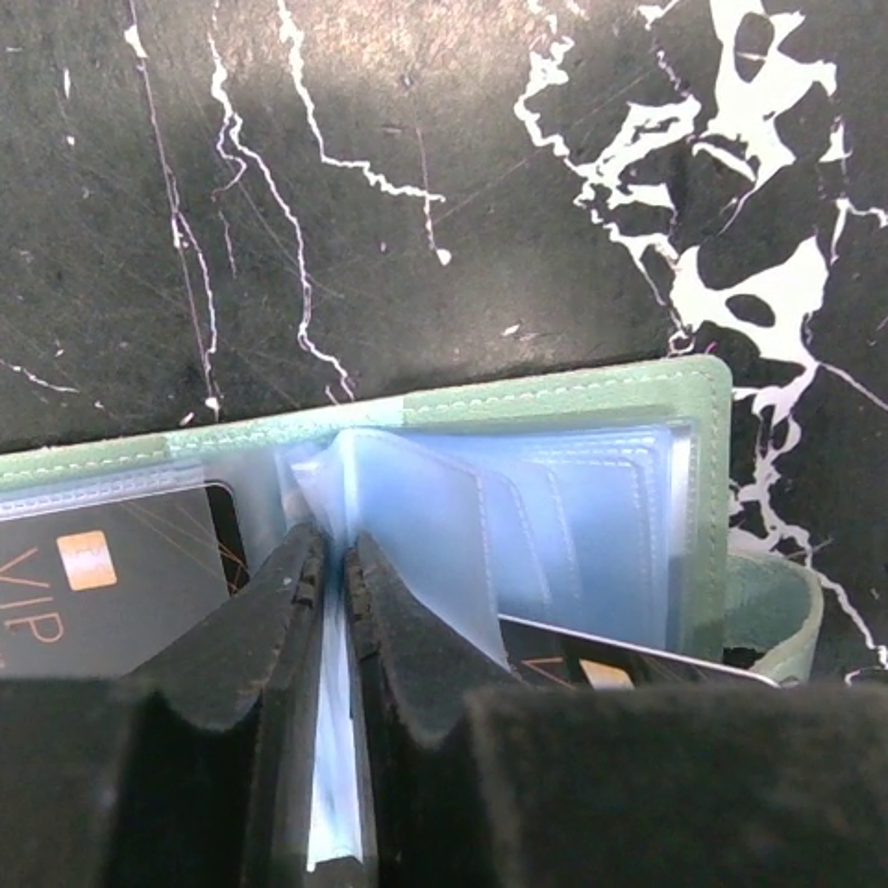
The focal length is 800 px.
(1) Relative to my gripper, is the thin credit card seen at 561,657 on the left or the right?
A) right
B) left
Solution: A
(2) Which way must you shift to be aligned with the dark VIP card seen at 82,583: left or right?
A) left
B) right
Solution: A
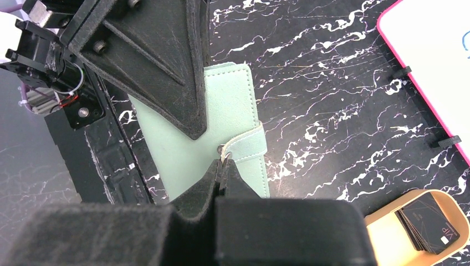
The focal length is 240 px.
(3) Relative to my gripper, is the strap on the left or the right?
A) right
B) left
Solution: A
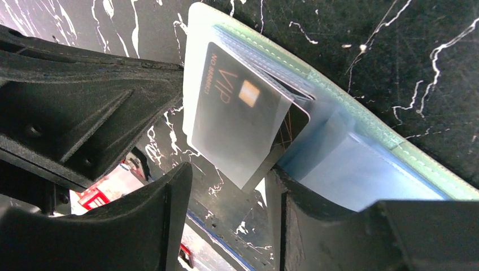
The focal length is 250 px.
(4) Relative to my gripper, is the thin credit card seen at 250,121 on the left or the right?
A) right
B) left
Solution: A
